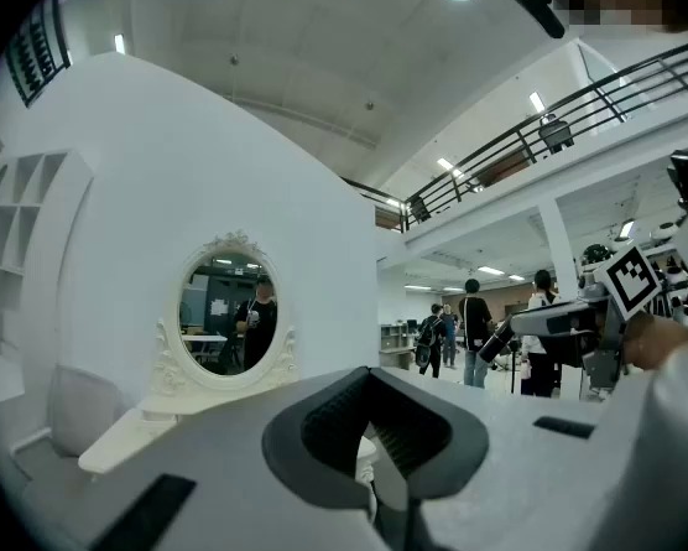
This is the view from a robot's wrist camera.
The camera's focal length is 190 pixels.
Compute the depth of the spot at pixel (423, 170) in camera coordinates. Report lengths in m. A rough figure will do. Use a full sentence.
Looking through the camera, the spot at pixel (423, 170) is about 4.59 m away.
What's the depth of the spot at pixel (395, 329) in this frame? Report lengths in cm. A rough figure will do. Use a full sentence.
The spot at pixel (395, 329) is at a depth of 389 cm.
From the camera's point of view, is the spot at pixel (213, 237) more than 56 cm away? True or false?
True
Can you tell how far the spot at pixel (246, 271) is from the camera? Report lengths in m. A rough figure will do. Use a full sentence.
The depth of the spot at pixel (246, 271) is 0.87 m.
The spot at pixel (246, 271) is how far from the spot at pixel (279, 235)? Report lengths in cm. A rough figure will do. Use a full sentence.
The estimated distance from the spot at pixel (246, 271) to the spot at pixel (279, 235) is 25 cm.
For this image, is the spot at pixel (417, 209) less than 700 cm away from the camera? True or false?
True
